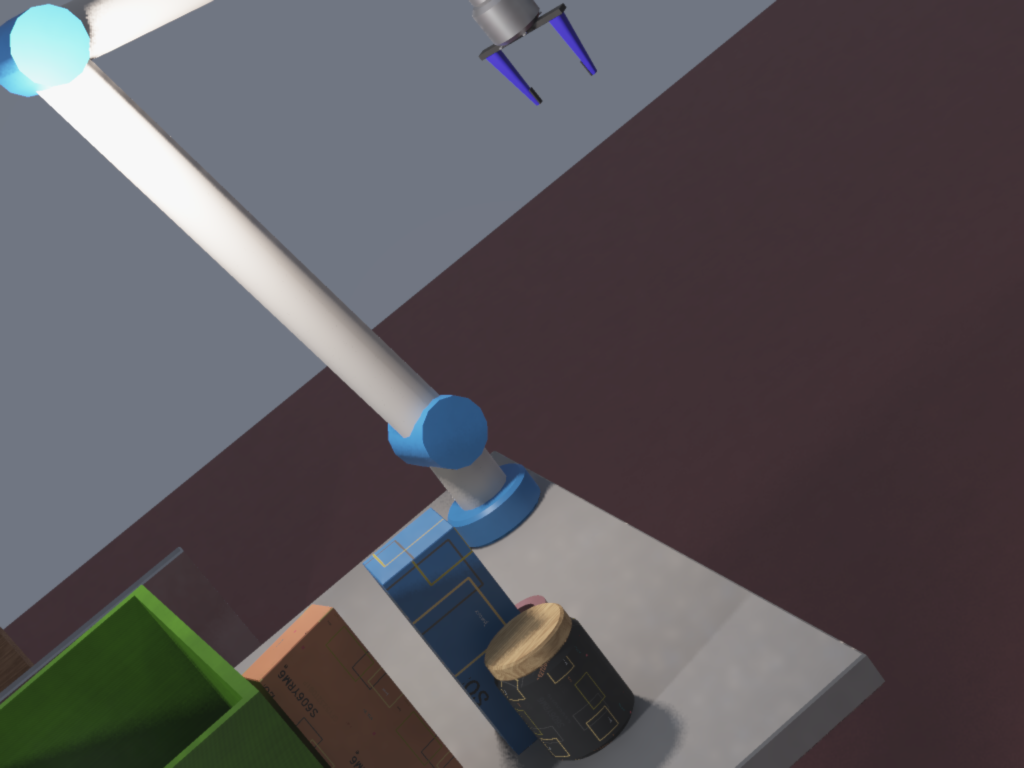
The camera is separated from the jar near (x=559, y=682) by 5.2 ft.
The box near (x=452, y=611) sits 5.4 ft from the camera.
Comparing how far the spot at pixel (x=263, y=583) and the spot at pixel (x=110, y=753) are from the camera, the nearer is the spot at pixel (x=110, y=753).
When the spot at pixel (x=218, y=759) and the spot at pixel (x=584, y=584) are compared by distance to the camera, the closer is the spot at pixel (x=218, y=759).
The estimated depth of the spot at pixel (x=410, y=616) from the camera is 5.4 ft.
Checking the spot at pixel (x=379, y=486) against the spot at pixel (x=517, y=681), the farther from the camera turns out to be the spot at pixel (x=379, y=486).
